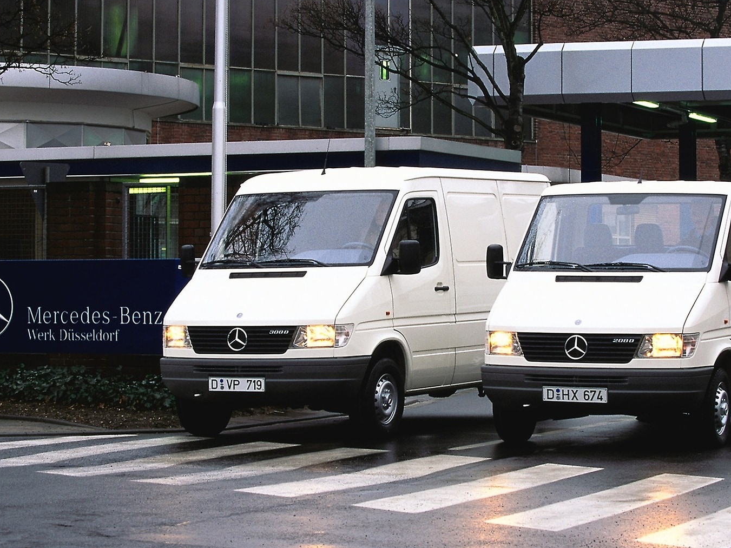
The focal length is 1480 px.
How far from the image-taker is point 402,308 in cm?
1321

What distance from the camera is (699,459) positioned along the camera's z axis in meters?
11.5

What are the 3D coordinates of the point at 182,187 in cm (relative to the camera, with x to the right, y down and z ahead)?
(-254, -119, 2057)

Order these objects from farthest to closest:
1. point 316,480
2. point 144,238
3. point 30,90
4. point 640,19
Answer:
point 640,19, point 30,90, point 144,238, point 316,480

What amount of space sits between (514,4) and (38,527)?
45.8 metres

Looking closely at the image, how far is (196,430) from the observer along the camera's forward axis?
13.5 meters

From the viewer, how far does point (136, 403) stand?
615 inches

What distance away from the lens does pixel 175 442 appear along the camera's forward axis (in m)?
13.2

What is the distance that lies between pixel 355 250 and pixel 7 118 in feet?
64.7

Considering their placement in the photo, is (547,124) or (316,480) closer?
(316,480)

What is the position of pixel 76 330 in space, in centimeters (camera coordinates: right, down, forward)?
(-311, 61, 1596)

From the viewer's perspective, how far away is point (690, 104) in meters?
27.5

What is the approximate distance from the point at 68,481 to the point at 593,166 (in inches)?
721

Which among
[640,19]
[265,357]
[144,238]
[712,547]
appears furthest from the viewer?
[640,19]

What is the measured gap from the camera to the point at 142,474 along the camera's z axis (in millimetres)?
10791

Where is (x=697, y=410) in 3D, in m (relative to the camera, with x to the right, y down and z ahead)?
(2.62, 1.08, 11.62)

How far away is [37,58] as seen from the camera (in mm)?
41157

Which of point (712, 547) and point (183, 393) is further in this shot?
point (183, 393)

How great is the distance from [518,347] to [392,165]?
340 inches

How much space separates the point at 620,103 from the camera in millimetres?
25996

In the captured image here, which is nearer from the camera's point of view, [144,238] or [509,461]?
[509,461]

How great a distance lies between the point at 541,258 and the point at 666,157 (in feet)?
151

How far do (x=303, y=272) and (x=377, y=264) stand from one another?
2.18ft
